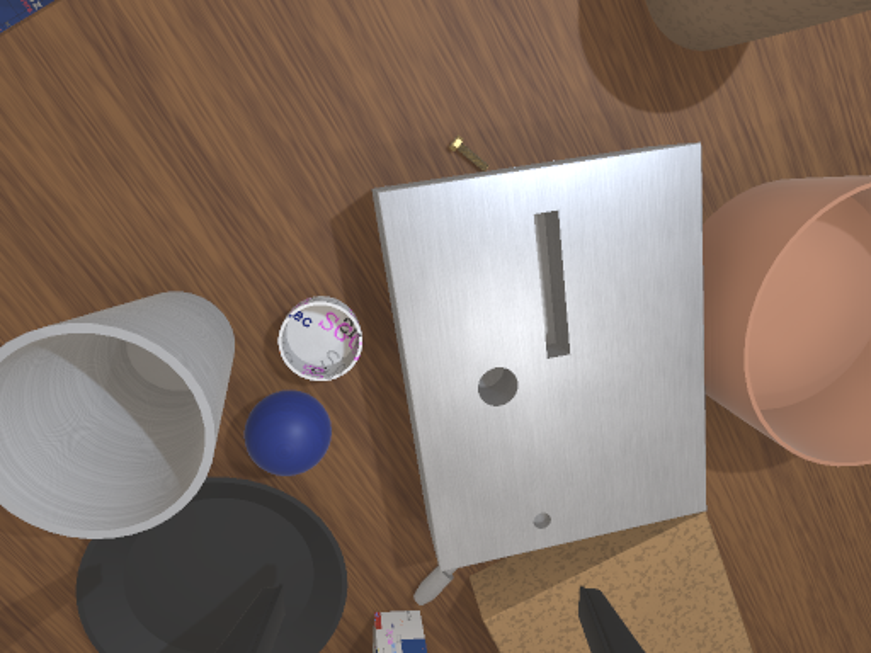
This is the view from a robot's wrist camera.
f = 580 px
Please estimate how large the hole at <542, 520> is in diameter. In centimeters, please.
0.9
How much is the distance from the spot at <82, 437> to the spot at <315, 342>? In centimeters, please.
10.4
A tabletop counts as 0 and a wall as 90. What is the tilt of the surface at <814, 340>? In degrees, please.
0
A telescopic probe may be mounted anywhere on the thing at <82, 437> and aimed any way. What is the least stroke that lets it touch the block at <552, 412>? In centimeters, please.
7.2
